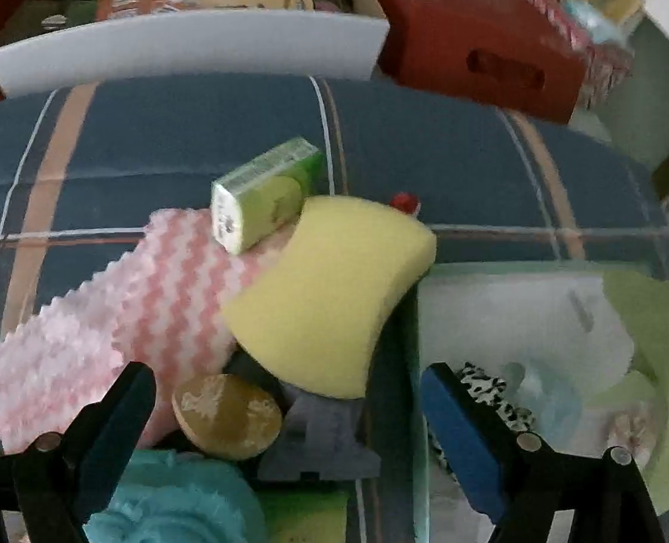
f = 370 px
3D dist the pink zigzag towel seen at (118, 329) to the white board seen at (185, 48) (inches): 10
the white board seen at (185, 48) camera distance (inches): 10
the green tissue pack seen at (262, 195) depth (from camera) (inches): 7
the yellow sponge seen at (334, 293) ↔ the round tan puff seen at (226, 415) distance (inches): 3
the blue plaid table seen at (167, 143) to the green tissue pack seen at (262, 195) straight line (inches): 4
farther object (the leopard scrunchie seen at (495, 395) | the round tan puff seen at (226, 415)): leopard scrunchie
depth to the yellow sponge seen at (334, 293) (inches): 7
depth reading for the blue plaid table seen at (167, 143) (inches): 9
